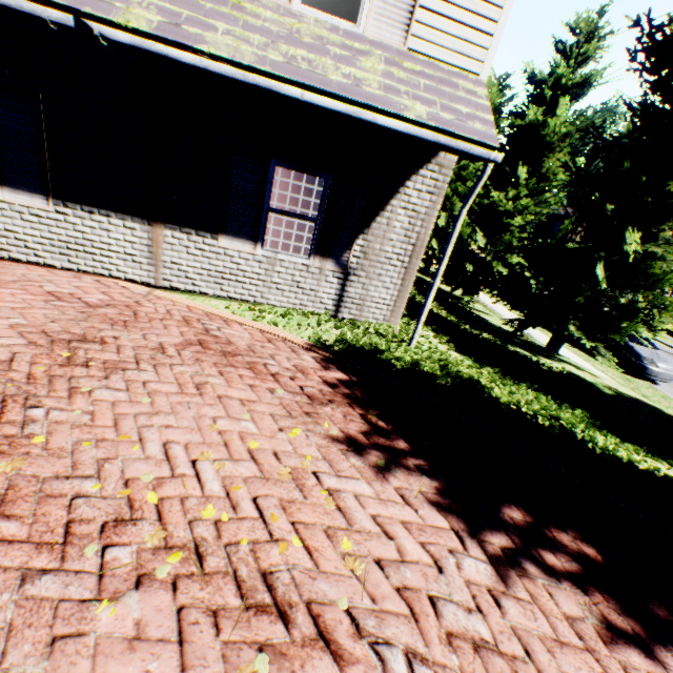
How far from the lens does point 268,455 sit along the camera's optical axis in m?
3.09

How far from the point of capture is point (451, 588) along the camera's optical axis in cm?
235

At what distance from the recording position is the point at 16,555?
6.55ft

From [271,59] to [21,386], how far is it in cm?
459

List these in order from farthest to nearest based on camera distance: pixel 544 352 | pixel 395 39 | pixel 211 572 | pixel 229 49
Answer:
1. pixel 544 352
2. pixel 395 39
3. pixel 229 49
4. pixel 211 572

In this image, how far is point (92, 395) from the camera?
11.0 feet

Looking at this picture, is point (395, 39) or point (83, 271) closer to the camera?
point (395, 39)

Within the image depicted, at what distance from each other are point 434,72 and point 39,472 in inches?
265

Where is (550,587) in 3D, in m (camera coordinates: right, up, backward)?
(1.62, -1.90, -2.55)

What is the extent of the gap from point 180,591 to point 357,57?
614 centimetres

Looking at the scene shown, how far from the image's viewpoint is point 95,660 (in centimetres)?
166

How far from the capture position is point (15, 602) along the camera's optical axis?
1.80m

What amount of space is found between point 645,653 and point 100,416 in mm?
4588

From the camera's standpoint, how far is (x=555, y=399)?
658cm

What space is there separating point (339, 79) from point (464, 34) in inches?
94.9

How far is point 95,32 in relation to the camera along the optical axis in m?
3.57

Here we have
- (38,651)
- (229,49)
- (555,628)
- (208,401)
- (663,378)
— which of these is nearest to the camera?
(38,651)

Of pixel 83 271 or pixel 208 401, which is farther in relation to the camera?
pixel 83 271

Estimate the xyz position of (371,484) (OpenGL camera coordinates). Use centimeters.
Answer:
(32, -134, -304)

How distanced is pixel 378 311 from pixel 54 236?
5.90 meters

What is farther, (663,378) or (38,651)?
(663,378)

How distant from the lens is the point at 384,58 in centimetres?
486

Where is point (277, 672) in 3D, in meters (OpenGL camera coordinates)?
(-0.31, -1.76, -1.76)
